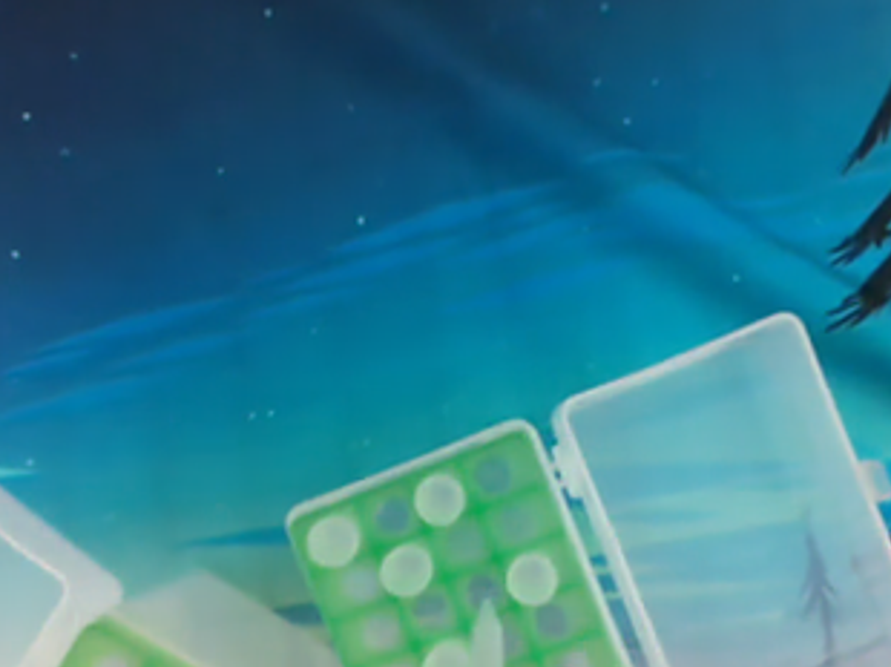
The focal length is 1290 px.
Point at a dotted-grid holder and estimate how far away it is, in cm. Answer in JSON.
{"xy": [444, 539], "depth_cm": 41.1}
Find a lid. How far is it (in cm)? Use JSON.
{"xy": [705, 464], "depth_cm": 54.6}
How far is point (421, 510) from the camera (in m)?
0.406
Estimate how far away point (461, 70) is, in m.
0.549
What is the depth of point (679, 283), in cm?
54.6
